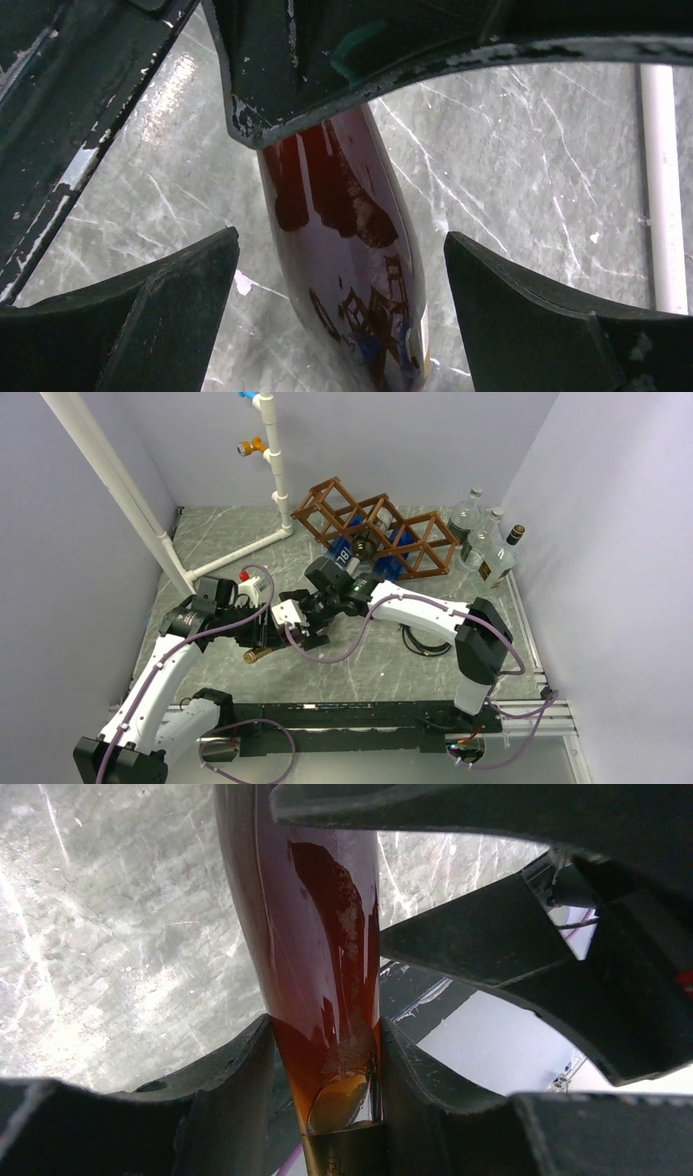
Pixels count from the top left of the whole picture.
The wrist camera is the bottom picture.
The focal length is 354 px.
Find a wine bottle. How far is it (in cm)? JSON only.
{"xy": [314, 923], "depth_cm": 12.4}
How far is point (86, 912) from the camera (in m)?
0.21
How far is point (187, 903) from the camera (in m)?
0.24
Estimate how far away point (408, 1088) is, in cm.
7.7
